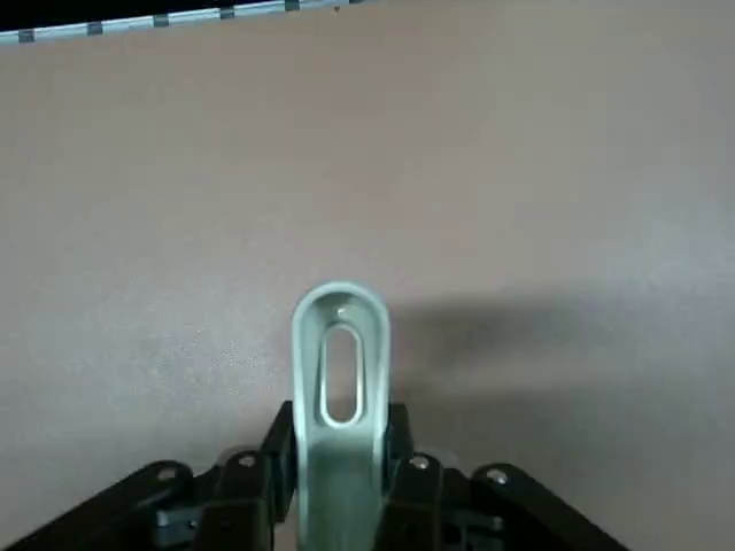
[request] Distance of the spot at [61, 498] relative to the spot at [507, 163]?
Options: 0.531 m | 0.172 m | 0.302 m | 0.932 m
[reply] 0.302 m
[request] Work out how far the spot at [61, 498] is from the camera's viewpoint.
Options: 0.226 m | 0.390 m
[reply] 0.226 m
[request] Between the spot at [711, 23] and the spot at [287, 490], what's closest to the camera?
Options: the spot at [287, 490] | the spot at [711, 23]
[reply] the spot at [287, 490]
[request] what is distance of the spot at [95, 233] to the camera
Options: 0.164 m | 0.247 m
[reply] 0.247 m
[request] Based on this photo, what's the distance between the spot at [411, 294] and the spot at [287, 490]?
Options: 0.031 m | 0.066 m | 0.141 m | 0.014 m
[reply] 0.141 m
